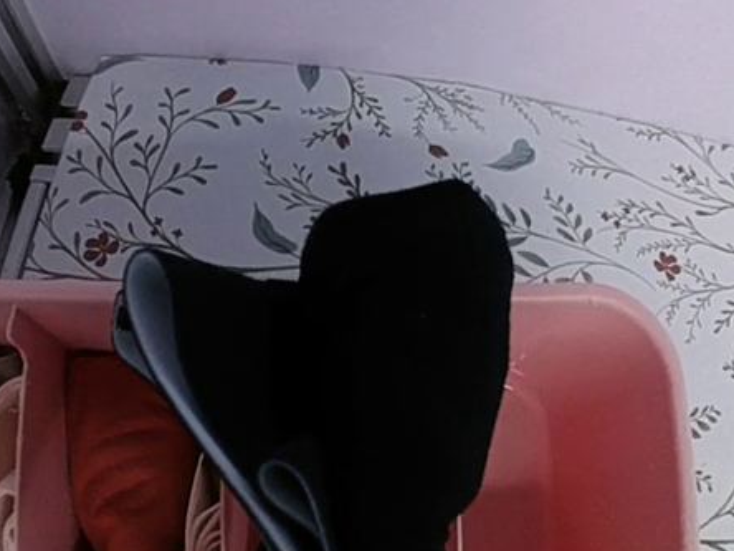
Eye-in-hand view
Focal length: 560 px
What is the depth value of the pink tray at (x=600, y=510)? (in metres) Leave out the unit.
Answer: 0.170
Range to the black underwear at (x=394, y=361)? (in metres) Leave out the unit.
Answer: 0.097
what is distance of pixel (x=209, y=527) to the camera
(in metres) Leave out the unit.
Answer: 0.142
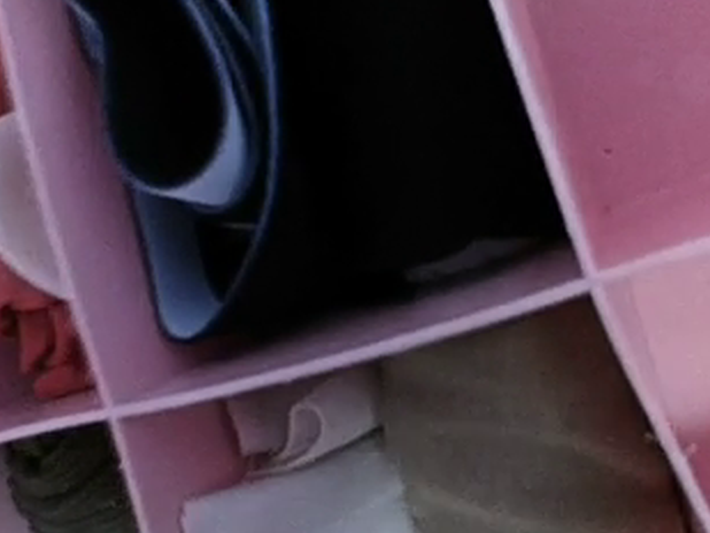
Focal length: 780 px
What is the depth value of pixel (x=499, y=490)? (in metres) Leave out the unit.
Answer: 0.093
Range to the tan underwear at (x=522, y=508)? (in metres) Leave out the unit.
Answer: 0.092
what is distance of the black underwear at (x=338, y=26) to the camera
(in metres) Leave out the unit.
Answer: 0.097
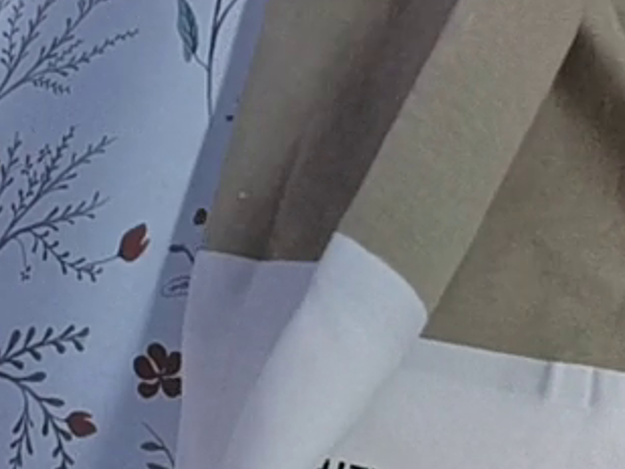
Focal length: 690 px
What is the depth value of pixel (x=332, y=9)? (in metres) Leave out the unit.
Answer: 0.188
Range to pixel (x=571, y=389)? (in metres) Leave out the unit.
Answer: 0.158
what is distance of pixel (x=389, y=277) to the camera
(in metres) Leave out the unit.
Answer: 0.116
